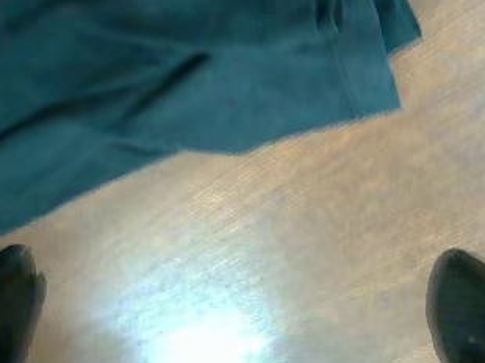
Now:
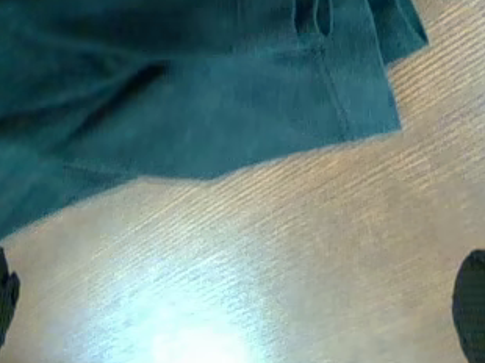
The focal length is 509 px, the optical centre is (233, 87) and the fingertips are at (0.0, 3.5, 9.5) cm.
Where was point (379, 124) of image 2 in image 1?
[383, 105]
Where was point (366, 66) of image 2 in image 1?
[372, 56]
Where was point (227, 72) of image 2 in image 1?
[258, 61]
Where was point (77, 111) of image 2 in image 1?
[129, 95]
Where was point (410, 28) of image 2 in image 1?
[408, 26]
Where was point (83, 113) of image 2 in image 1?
[135, 96]
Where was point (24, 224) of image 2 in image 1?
[77, 195]
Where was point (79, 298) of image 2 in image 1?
[120, 264]
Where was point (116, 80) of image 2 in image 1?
[164, 68]
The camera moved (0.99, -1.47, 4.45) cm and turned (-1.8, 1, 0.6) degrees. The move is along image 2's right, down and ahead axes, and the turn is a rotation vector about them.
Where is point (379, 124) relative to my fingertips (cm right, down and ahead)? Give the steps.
In image 1: (383, 105)
Lens distortion: small
Without the rotation = (383, 105) rotated by (1.8, -1, -0.6) degrees = (373, 87)
Disparity in y = 87 − 124 = -37 px
Pixels from centre = 87 − 87 = 0 px
Depth = (focal length × move down − pixels from centre × move ahead) ÷ disparity = (509 × (-1.47) − 0 × 4.45) ÷ (-37) = (-748.23 − 0) ÷ (-37) = -748.23 ÷ (-37) = 20.2 cm
Right of the camera = (x − centre x) × depth ÷ focal length = (379 − 233) × 20.2 ÷ 509 = 5.8 cm
Down from the camera = (y − centre y) × depth ÷ focal length = (124 − 87) × 20.2 ÷ 509 = 1.5 cm
Offset = (right, down, depth) − fingertips = (5.8, 1.5, 20.2) − (0.0, 3.5, 9.5) = (5.8, -2.0, 10.7) cm
Is that point where the fingertips would close? no
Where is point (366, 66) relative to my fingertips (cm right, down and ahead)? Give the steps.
In image 1: (372, 56)
Lens distortion: small
Without the rotation = (372, 56) rotated by (1.8, -1, -0.6) degrees = (362, 39)
Disparity in y = 39 − 66 = -27 px
Pixels from centre = 39 − 87 = -48 px
Depth = (focal length × move down − pixels from centre × move ahead) ÷ disparity = (509 × (-1.47) − (-48) × 4.45) ÷ (-27) = (-748.23 − (-213.6)) ÷ (-27) = -534.63 ÷ (-27) = 19.8 cm
Right of the camera = (x − centre x) × depth ÷ focal length = (366 − 233) × 19.8 ÷ 509 = 5.2 cm
Down from the camera = (y − centre y) × depth ÷ focal length = (66 − 87) × 19.8 ÷ 509 = -0.8 cm
Offset = (right, down, depth) − fingertips = (5.2, -0.8, 19.8) − (0.0, 3.5, 9.5) = (5.2, -4.3, 10.3) cm
Is that point where the fingertips would close? no
